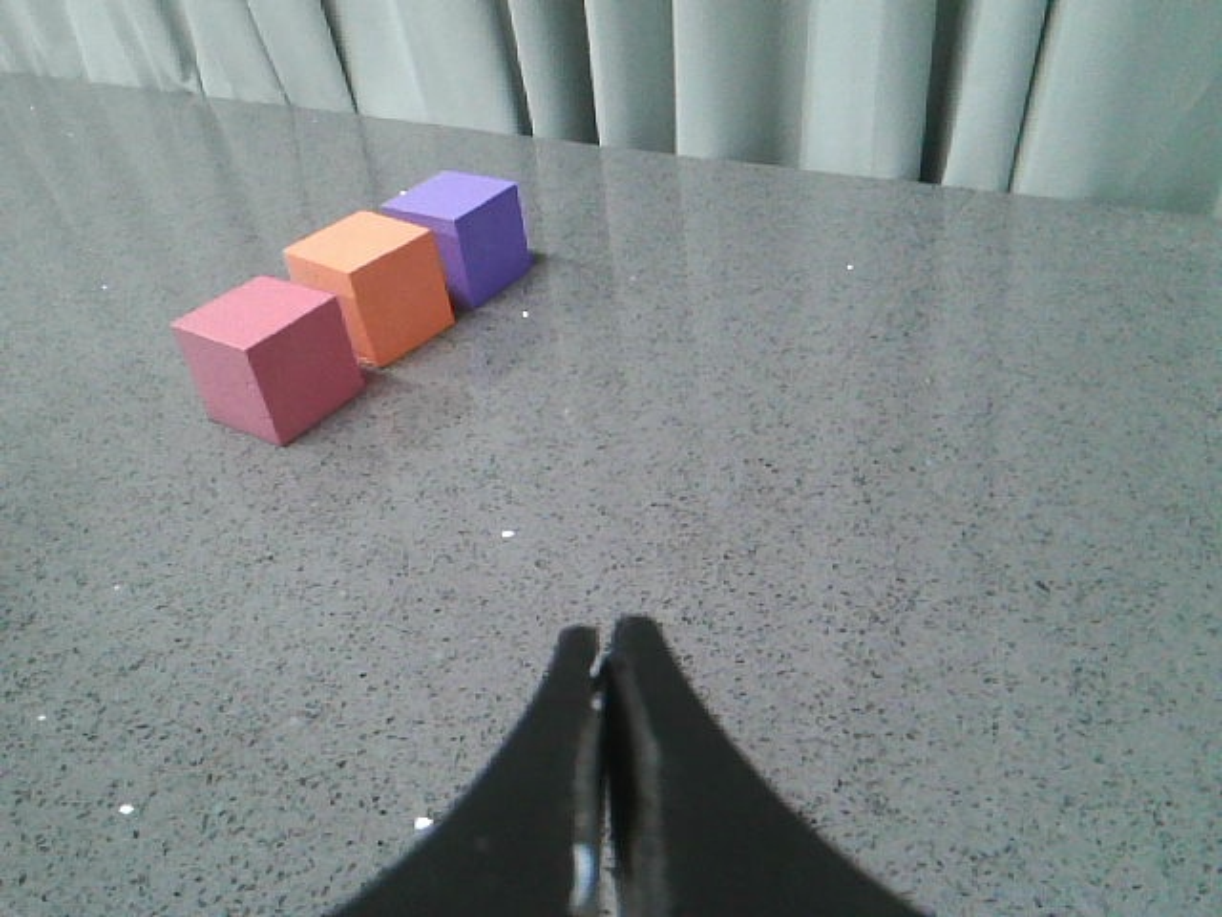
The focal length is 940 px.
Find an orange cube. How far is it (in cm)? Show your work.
Pixel: (379, 262)
Edges: (343, 218), (408, 350)
Apparent size = sqrt((408 - 343)^2 + (350 - 218)^2) = 147 px
True size: about 8.6 cm
Depth = focal length * true size / apparent size = 940 * 8.6 / 147 = 55.0 cm
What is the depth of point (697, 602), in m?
0.365
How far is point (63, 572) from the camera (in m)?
0.420
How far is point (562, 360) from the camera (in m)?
0.522
